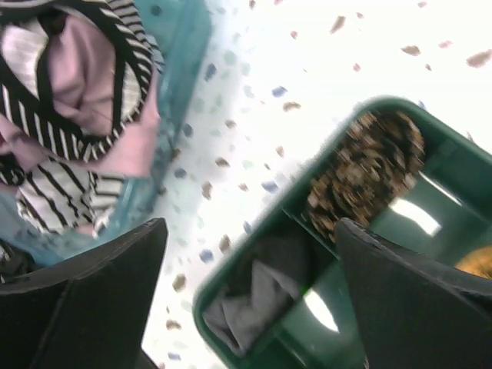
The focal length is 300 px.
- My fingers vs the grey cloth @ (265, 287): how far apart, left to right? Report lengths in millimetres.
- 12 mm right
- What's the forward offset of the grey cloth from the fingertips along the tool axis? Report lengths in millimetres.
- around 12 mm
